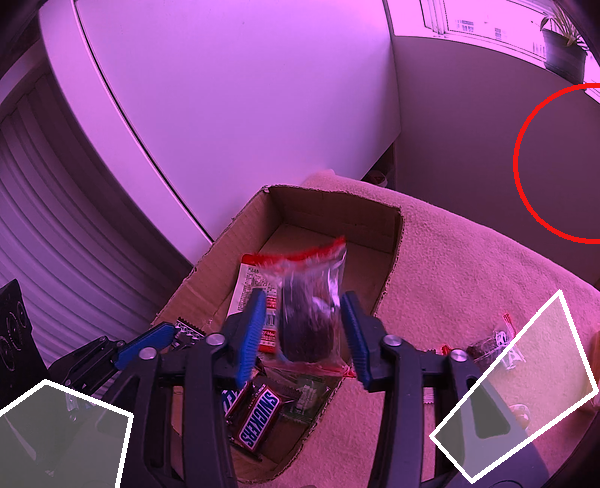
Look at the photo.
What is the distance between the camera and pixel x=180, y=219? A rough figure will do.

0.23 m.

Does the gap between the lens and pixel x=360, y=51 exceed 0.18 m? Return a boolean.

True

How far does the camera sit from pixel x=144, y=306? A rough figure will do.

0.36 m.

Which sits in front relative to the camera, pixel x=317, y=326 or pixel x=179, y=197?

Pixel x=317, y=326.

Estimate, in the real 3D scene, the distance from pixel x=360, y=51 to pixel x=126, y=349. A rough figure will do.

0.57 m.

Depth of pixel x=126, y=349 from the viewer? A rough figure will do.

0.11 m.

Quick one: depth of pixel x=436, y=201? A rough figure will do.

0.69 m.

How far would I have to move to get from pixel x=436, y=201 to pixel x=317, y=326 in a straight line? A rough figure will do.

0.77 m.

